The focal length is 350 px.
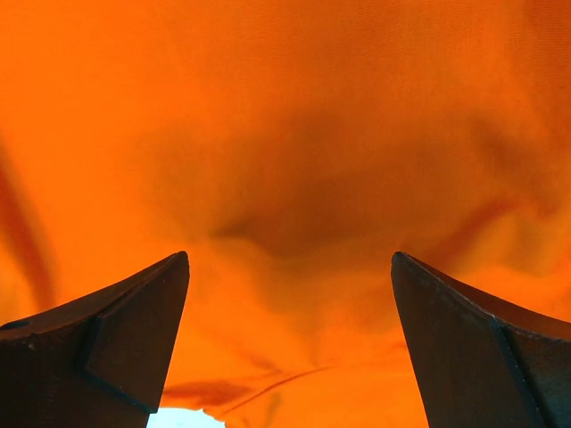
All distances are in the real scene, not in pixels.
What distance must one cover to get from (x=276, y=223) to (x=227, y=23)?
7.9 cm

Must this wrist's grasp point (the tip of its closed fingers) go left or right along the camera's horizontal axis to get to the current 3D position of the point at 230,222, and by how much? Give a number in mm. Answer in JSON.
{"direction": "left", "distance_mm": 26}

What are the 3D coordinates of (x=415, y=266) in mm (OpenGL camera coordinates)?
(43, -16, -123)

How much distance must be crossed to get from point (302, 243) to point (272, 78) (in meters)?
0.072

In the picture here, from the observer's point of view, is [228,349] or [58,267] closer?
[58,267]

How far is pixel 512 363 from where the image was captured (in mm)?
68

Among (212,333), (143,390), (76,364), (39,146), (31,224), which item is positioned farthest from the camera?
(212,333)

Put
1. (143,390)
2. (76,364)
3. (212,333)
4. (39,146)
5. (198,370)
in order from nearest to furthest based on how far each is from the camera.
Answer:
1. (76,364)
2. (143,390)
3. (39,146)
4. (212,333)
5. (198,370)

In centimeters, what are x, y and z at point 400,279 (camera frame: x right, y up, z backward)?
(4.3, -2.4, -13.9)

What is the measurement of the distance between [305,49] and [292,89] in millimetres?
14

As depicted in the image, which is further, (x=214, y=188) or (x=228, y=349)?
(x=228, y=349)

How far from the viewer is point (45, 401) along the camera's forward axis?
0.212ft

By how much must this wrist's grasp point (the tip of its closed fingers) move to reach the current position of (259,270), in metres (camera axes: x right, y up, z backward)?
(-0.015, -0.007, -0.020)

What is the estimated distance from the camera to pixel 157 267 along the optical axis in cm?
12.3

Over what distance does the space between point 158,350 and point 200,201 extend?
6.3 cm

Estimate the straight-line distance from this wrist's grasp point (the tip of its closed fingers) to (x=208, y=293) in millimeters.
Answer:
57

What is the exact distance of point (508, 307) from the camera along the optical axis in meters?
0.088

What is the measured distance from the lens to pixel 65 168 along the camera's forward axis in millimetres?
151

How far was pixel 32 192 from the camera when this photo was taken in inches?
6.25

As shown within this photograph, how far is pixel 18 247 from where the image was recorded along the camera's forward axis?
0.172m

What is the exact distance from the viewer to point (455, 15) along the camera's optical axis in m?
0.105

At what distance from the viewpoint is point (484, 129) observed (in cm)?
12.3

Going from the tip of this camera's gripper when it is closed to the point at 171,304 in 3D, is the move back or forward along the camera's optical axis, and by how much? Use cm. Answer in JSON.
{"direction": "back", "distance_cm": 2.1}

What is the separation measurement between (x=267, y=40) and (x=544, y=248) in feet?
0.447

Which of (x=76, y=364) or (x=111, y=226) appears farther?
(x=111, y=226)

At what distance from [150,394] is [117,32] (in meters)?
0.121

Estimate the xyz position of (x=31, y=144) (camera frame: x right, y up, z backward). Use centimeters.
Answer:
(-11.0, 3.1, -14.6)
